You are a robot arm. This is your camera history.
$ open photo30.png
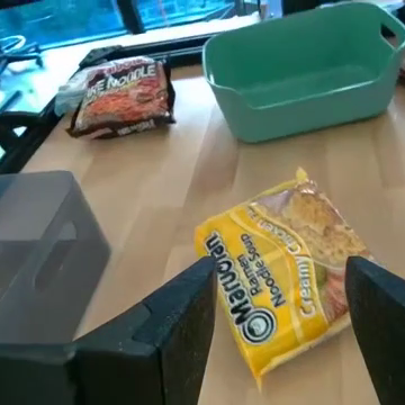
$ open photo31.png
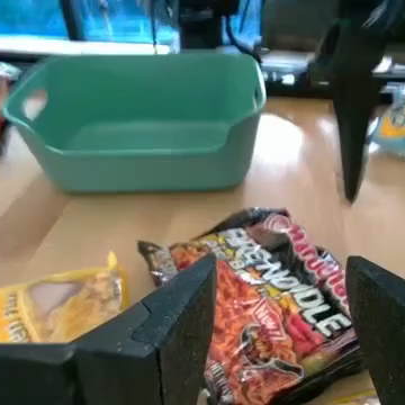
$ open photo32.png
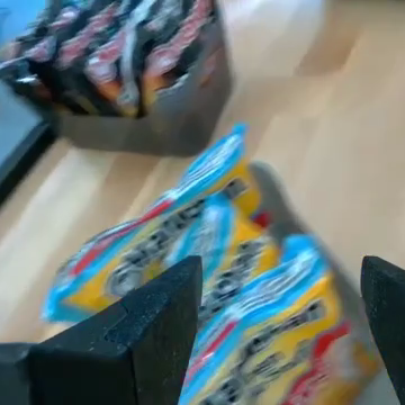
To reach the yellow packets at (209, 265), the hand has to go left.
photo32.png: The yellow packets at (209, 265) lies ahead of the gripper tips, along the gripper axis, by 7.3 centimeters.
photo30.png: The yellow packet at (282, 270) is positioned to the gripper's right.
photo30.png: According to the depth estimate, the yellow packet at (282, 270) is 25.0 centimeters from the camera.
